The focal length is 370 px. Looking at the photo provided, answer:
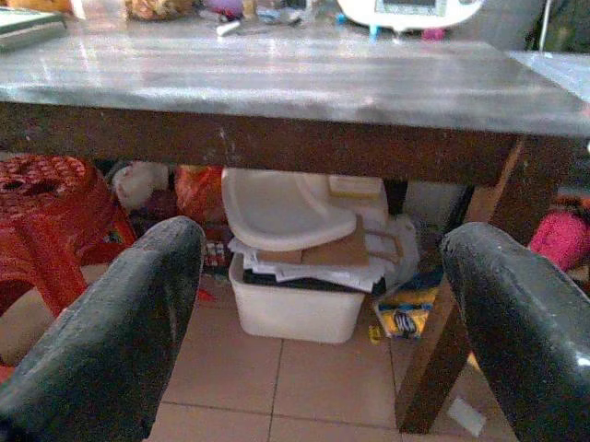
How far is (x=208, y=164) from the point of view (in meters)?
0.432

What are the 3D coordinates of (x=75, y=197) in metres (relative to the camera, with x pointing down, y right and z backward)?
(-0.034, -0.406, -0.675)

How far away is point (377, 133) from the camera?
1.252 ft

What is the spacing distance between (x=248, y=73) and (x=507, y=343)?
1.327ft

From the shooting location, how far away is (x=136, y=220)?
100.9 centimetres

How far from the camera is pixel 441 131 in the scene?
373 millimetres

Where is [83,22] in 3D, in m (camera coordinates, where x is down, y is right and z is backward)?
(-0.319, -0.353, -0.611)

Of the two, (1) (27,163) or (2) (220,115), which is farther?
(1) (27,163)

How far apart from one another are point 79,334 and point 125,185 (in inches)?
39.25

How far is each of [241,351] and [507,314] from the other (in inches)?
36.63

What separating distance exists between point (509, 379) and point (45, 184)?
2.673ft

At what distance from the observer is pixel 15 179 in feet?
2.309

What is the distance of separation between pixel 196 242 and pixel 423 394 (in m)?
0.722

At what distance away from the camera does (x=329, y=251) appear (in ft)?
2.781

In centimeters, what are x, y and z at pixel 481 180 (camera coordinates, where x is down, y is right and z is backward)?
(-4.0, 20.2, -40.9)

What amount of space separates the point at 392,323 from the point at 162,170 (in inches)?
28.92

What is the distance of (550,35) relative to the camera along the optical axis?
0.807 m

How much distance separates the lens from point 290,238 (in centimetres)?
83.9

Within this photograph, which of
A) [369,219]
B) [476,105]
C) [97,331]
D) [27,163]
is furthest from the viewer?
[369,219]

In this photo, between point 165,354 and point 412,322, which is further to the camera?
point 412,322

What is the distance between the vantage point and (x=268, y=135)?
40.2 cm

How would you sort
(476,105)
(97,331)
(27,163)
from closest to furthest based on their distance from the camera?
(97,331) < (476,105) < (27,163)

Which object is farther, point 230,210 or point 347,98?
point 230,210
